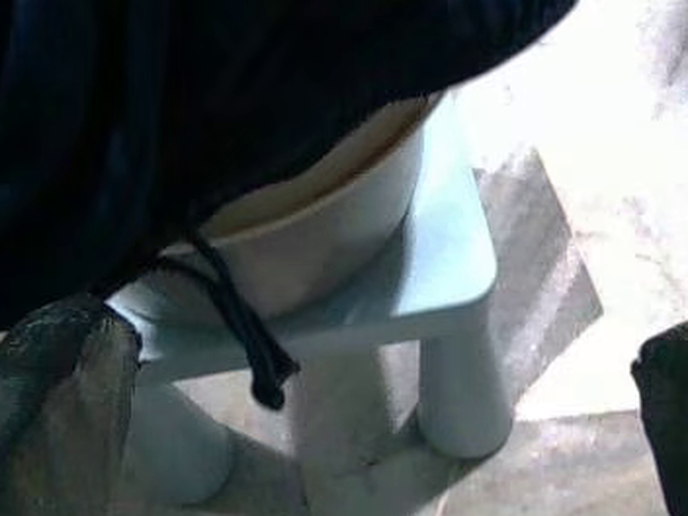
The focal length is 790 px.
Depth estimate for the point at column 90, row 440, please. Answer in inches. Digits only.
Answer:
3
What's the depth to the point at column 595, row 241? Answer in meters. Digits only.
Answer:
0.78
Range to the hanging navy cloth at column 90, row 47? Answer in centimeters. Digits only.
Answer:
20
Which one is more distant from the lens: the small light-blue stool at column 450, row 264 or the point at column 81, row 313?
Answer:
small light-blue stool at column 450, row 264
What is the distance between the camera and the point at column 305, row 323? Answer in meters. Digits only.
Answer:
0.49
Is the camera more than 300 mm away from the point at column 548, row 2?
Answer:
No
